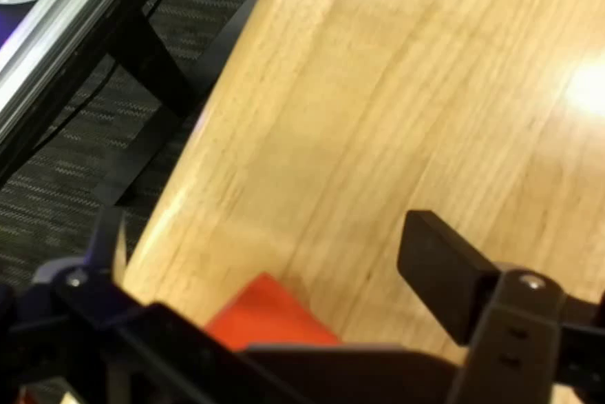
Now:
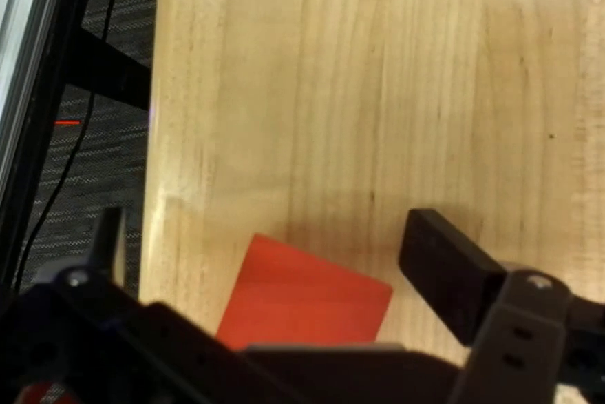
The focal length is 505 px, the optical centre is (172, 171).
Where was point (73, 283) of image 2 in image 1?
on the gripper
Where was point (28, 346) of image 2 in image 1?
on the gripper
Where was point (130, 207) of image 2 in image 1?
[101, 178]
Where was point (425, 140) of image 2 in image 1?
hidden
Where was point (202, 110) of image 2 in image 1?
[249, 139]
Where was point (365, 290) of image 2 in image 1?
hidden
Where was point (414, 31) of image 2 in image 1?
[464, 149]
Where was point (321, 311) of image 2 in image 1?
hidden
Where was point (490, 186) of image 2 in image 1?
hidden
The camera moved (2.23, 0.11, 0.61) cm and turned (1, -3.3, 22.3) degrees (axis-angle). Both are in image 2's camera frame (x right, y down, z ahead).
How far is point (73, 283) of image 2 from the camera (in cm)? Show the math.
In image 1: it moves with the camera, so can't triangulate
Depth by eye ≈ 11.1 cm
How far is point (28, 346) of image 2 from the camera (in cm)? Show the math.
In image 1: it moves with the camera, so can't triangulate
Depth by eye ≈ 10.9 cm
